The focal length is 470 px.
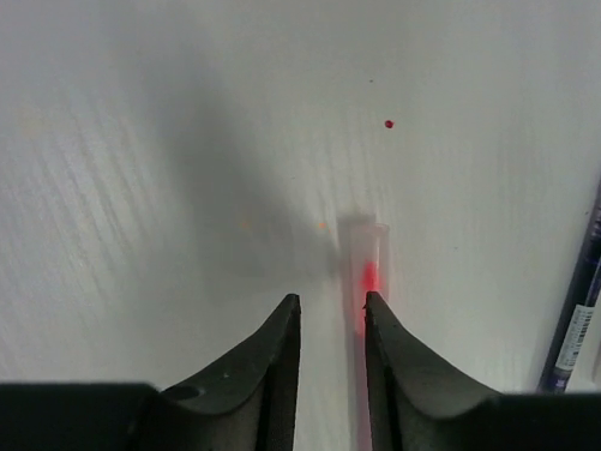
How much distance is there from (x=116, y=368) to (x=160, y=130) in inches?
3.11

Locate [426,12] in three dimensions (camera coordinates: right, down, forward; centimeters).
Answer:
(3.9, -6.5, 14.3)

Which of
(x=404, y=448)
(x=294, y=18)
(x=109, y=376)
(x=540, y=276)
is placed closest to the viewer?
(x=404, y=448)

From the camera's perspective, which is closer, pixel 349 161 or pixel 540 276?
pixel 349 161

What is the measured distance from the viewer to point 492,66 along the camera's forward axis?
0.152 m

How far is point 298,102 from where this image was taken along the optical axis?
0.144 metres

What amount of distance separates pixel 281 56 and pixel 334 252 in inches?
2.52

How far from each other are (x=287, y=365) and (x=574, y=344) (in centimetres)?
14.1

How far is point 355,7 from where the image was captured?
139 mm

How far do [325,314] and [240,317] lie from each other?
0.098ft

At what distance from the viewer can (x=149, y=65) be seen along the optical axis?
133 mm

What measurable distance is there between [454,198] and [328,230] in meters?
0.047

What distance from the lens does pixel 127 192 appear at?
142mm

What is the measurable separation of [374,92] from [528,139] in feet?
0.199

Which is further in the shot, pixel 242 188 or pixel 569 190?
pixel 569 190

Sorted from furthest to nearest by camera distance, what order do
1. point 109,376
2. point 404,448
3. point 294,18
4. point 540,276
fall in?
point 540,276
point 109,376
point 294,18
point 404,448

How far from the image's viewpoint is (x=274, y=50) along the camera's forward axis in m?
0.138

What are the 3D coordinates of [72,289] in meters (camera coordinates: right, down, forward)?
(-0.069, 0.020, 0.147)

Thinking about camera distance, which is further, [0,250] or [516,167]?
[516,167]

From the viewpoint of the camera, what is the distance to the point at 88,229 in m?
0.143

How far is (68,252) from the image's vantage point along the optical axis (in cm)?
14.3

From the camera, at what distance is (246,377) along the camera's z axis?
0.084 meters

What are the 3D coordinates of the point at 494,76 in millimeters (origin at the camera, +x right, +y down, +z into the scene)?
(65, -50, 153)
